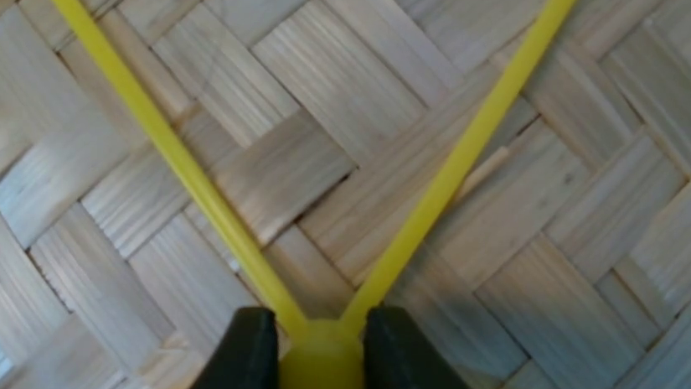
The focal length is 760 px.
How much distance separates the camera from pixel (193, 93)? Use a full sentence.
In camera coordinates, pixel (193, 93) has a depth of 5.6 inches.
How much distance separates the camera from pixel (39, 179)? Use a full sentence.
In camera coordinates, pixel (39, 179) has a depth of 5.7 inches.
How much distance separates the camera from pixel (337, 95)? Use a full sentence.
In camera coordinates, pixel (337, 95) has a depth of 5.6 inches.
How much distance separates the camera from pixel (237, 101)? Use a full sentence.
In camera coordinates, pixel (237, 101) has a depth of 5.6 inches.
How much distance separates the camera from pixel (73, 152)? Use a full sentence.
In camera coordinates, pixel (73, 152) has a depth of 5.6 inches.
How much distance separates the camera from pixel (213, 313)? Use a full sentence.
In camera coordinates, pixel (213, 313) has a depth of 5.5 inches.
